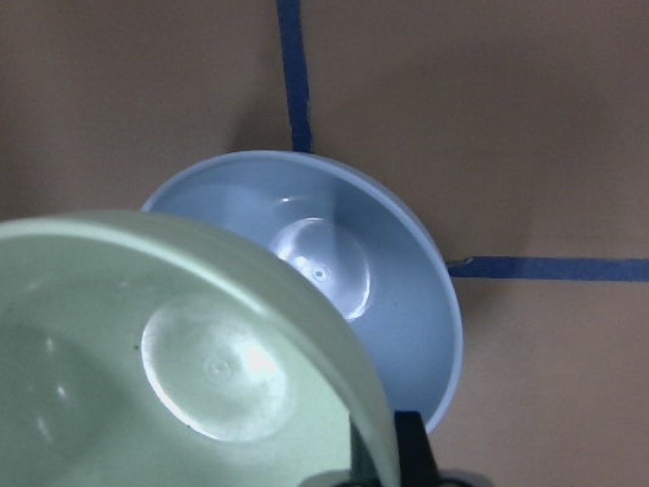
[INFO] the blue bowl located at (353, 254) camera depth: 24.6 cm
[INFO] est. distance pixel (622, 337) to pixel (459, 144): 10.5 cm
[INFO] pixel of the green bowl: (133, 377)
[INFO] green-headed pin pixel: No green-headed pin in view
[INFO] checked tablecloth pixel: Not in frame
